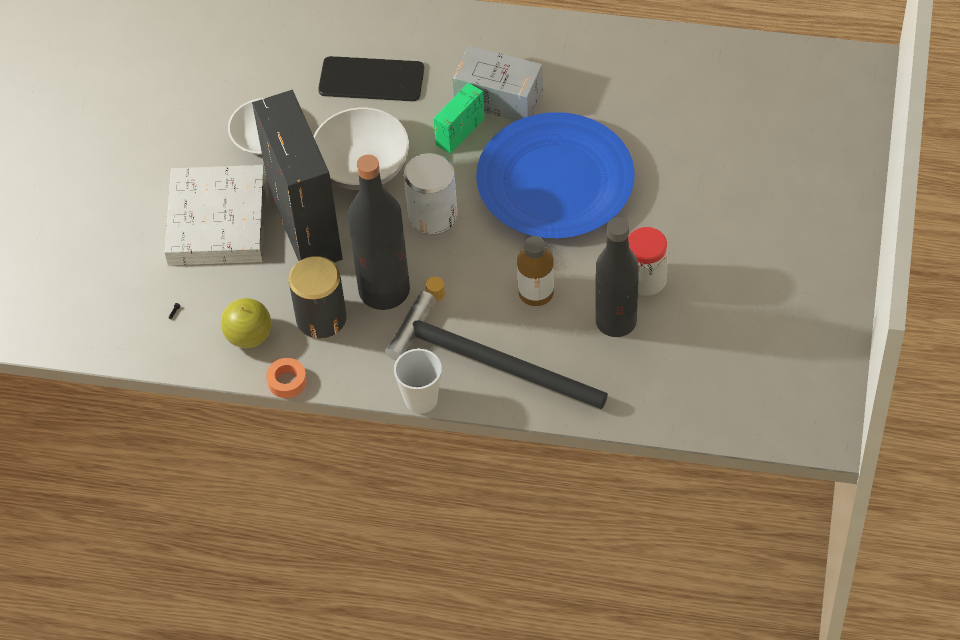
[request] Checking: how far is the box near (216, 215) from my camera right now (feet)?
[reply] 11.1
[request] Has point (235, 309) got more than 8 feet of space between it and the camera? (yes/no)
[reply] Yes.
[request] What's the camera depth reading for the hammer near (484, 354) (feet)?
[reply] 10.7
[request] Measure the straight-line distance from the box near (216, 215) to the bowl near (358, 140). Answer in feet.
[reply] 0.9
